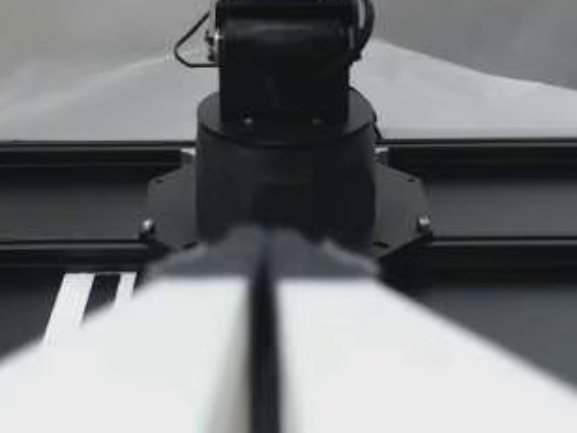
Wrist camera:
<question>Is the surface at (444, 212) nearer to the point the photo was taken from than the surface at (165, 128)?</question>
<answer>yes</answer>
<question>Measure the straight-line distance from the surface at (45, 120) to the surface at (19, 259). Answer in a sentence.</question>
<answer>It comes to 280 mm.</answer>
<question>Distance of the surface at (163, 111) from the lens? Answer in a sentence.</question>
<answer>Its depth is about 1023 mm.</answer>
